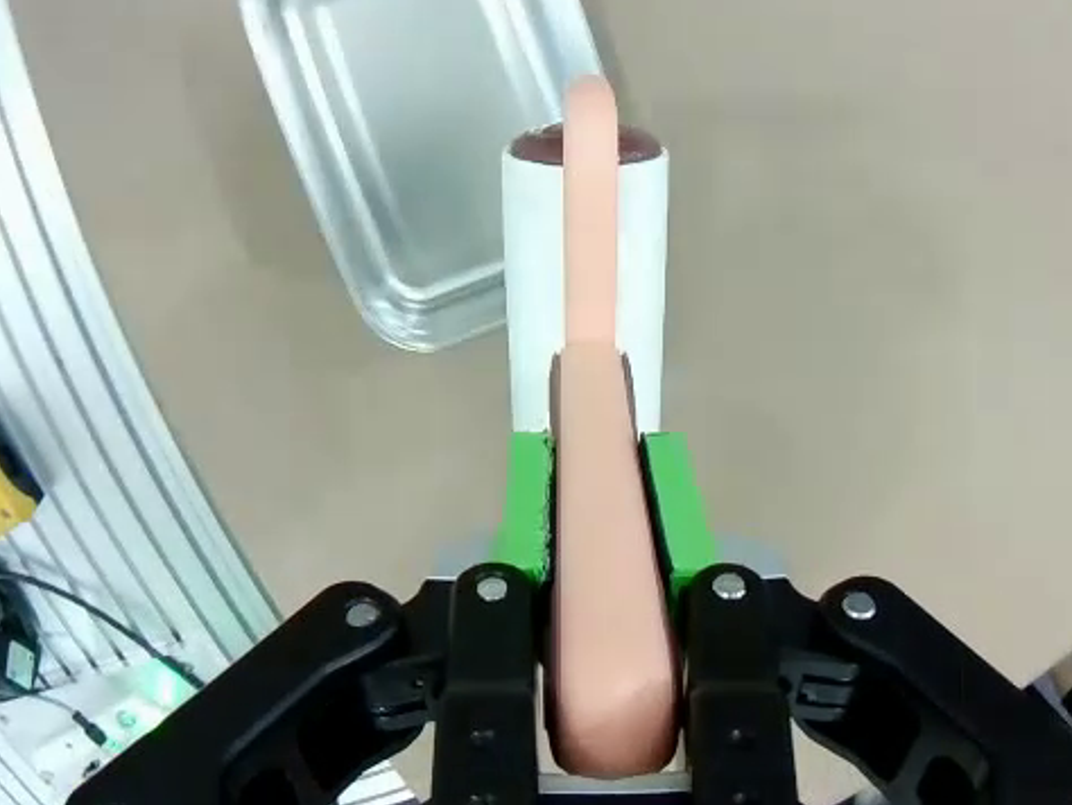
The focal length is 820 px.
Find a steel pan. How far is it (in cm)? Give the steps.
Pixel: (424, 91)
Edges: (295, 162), (595, 50)
Size in pixels = sqrt((595 - 295)^2 + (162 - 50)^2) = 320 px
Real size: about 13.2 cm
Depth = focal length * real size / size in pixels = 820 * 13.2 / 320 = 33.8 cm
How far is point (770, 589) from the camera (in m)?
0.113
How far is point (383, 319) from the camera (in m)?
0.330
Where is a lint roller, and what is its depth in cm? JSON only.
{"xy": [586, 272], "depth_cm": 18.3}
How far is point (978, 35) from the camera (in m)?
0.441
